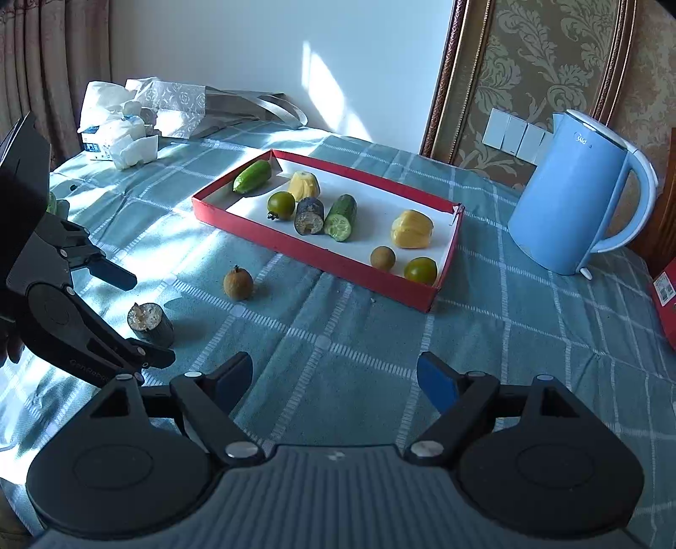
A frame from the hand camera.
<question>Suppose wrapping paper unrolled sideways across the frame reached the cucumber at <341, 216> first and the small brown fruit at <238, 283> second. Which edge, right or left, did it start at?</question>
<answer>Right.</answer>
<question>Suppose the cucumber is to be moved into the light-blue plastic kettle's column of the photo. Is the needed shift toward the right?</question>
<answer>Yes.</answer>
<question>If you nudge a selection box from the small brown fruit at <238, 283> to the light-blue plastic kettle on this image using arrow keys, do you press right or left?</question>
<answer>Right.</answer>
